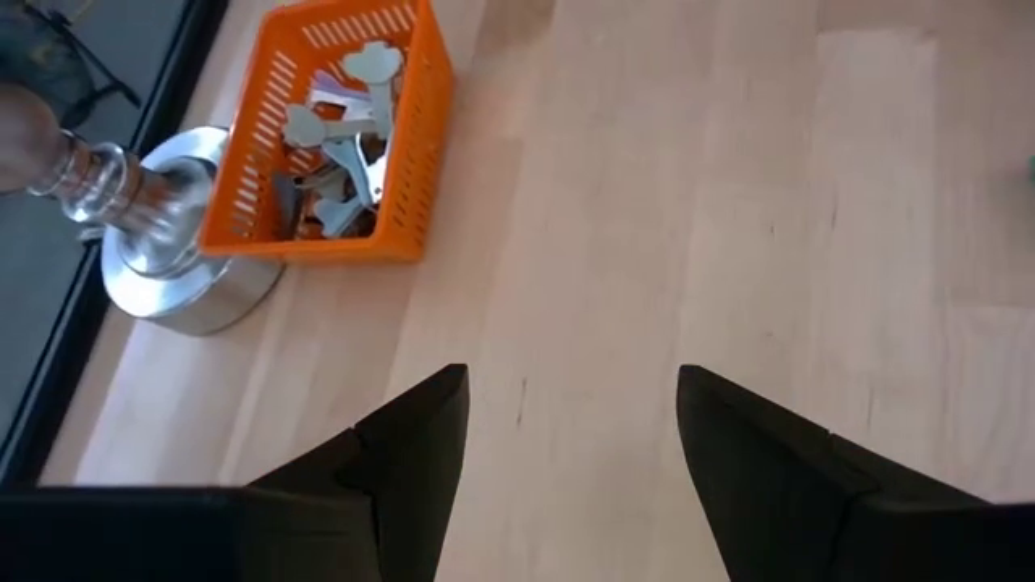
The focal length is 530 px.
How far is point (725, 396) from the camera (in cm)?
8.8
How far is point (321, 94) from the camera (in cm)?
31.6
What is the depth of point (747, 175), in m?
0.25
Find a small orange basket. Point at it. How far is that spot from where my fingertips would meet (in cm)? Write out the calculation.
Where the fingertips would meet: pixel (570, 388), depth ≈ 11.0 cm
Small orange basket: pixel (314, 31), depth ≈ 31.2 cm
Forward = object depth - fingertip depth = 31.2 - 11.0 = 20.2 cm
Right of the fingertips ≈ -13.5 cm
Down from the fingertips ≈ -17.9 cm
Total distance = √(forward² + right² + down²) = √(20.2² + (-13.5)² + (-17.9)²) = 30.2 cm
